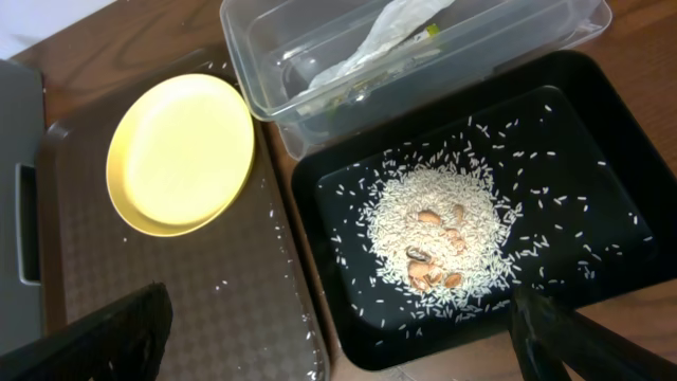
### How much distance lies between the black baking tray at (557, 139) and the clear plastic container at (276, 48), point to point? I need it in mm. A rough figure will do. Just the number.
282

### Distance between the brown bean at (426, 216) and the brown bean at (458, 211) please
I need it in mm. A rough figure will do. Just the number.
28

